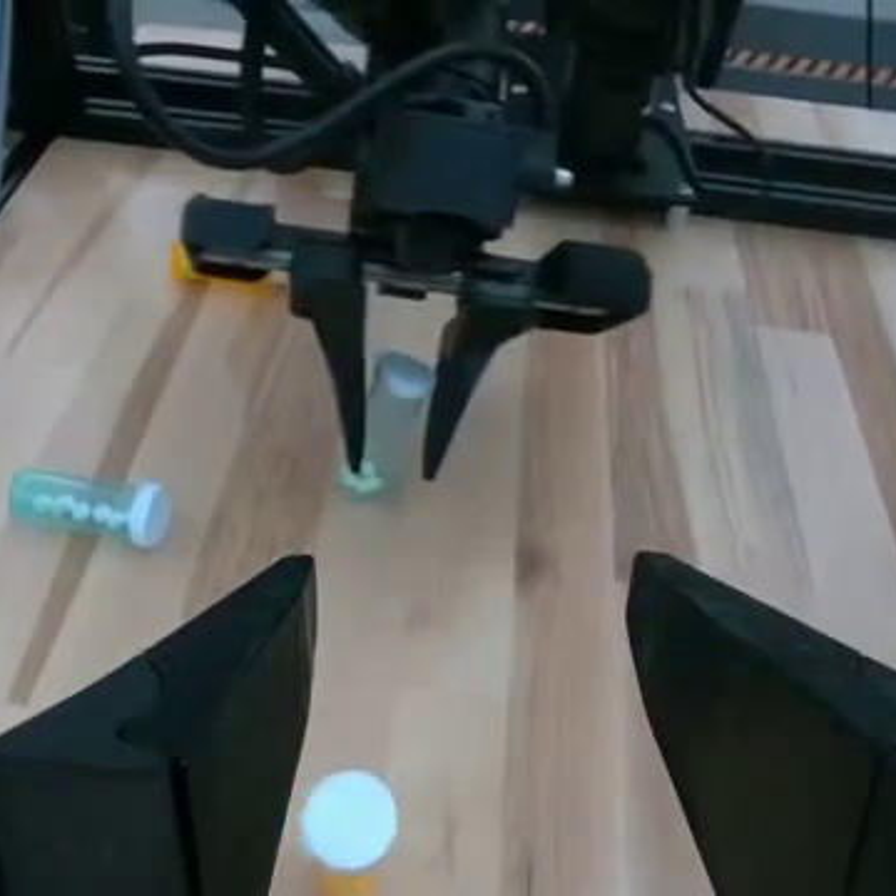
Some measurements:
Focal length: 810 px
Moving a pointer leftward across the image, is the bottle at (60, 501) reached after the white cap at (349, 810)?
yes

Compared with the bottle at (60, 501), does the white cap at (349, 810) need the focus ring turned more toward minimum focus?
yes

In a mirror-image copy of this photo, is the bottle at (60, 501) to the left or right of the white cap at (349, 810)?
right

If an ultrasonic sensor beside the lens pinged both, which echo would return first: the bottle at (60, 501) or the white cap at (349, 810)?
the white cap

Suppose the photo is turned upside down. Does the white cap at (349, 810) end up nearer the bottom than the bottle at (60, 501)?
no

